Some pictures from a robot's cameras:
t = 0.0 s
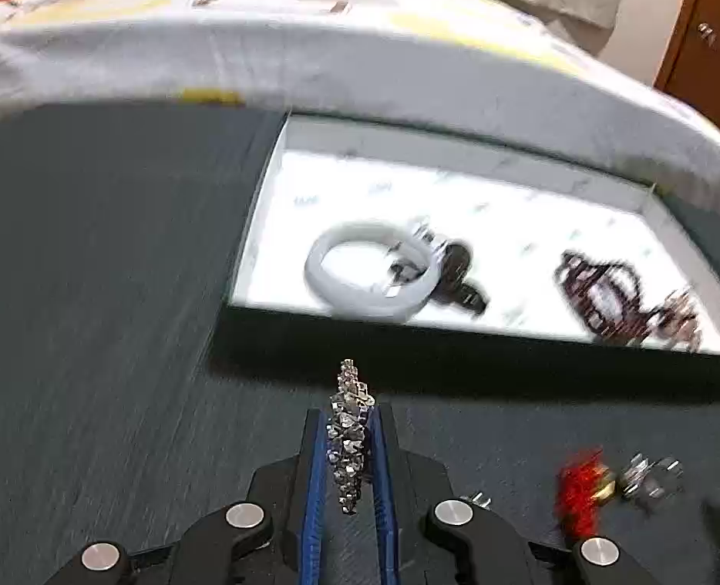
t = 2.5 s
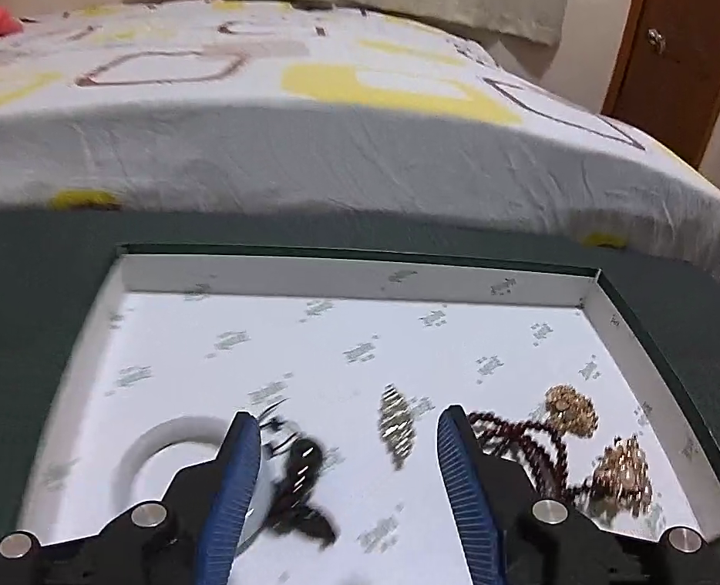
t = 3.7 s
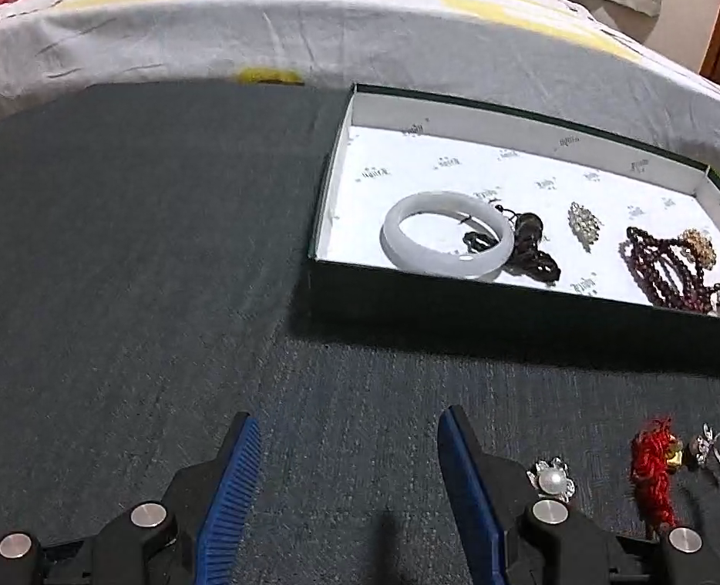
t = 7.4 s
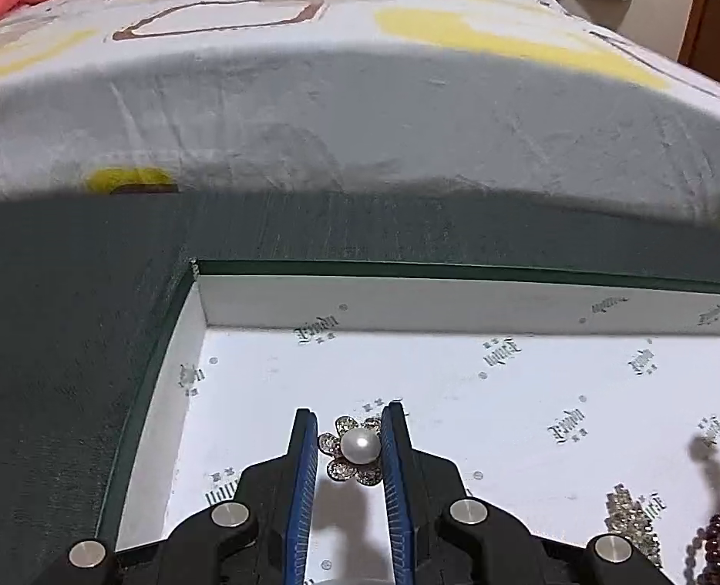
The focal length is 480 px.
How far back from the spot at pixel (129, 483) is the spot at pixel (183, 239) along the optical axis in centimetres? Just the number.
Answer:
15
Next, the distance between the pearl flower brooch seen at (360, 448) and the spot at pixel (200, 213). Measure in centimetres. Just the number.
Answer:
22
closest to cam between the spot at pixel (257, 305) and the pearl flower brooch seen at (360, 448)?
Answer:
pearl flower brooch seen at (360, 448)
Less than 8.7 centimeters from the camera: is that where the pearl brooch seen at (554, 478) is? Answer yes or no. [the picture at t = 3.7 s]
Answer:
No.
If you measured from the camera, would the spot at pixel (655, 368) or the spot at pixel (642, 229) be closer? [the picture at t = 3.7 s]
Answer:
spot at pixel (655, 368)
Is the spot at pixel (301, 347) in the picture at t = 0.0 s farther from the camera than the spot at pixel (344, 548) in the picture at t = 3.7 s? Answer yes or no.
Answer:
Yes.
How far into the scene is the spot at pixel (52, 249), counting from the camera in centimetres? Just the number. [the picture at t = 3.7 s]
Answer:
23
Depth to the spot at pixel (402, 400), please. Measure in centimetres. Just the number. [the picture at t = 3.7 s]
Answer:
18
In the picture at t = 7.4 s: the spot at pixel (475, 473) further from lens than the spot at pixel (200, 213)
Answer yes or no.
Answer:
No.
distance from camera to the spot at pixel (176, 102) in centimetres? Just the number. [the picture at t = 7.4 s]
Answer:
31
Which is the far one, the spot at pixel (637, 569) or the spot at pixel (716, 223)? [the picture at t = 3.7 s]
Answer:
spot at pixel (716, 223)
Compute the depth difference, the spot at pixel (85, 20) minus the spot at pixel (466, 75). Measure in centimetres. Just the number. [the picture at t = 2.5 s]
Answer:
39
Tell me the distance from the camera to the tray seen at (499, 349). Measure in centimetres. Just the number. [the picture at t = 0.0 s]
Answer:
19
